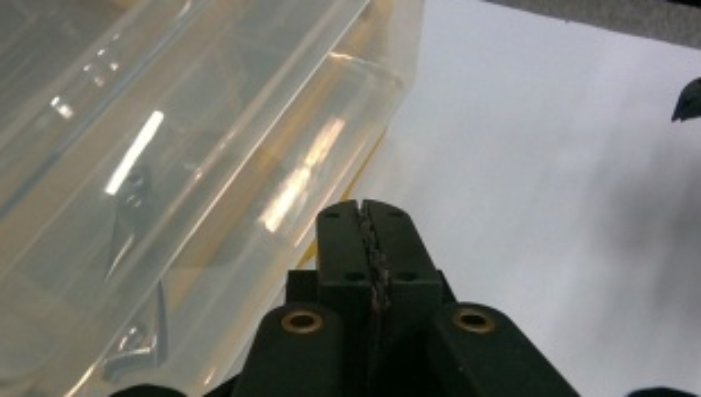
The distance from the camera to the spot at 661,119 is 404 millimeters.
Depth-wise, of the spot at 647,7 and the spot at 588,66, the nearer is the spot at 588,66.
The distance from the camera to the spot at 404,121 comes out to 417 millimeters.
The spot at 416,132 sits 409 millimeters from the camera.
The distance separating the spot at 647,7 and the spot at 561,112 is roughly 1213 millimeters.
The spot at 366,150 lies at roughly 382 millimeters from the camera.
